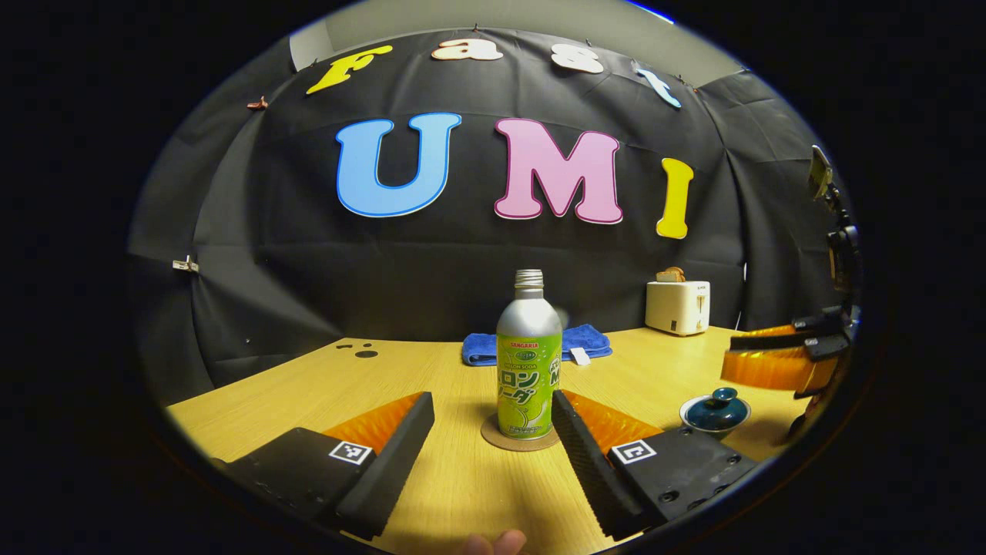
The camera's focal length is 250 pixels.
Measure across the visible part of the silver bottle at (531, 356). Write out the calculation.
Real span ≈ 5.6 cm
Edge pixels: (497, 356), (561, 356)
Span in the image = 561 − 497 = 64 px
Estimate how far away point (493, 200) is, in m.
0.55
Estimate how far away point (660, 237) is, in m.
0.65
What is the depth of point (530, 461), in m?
0.17
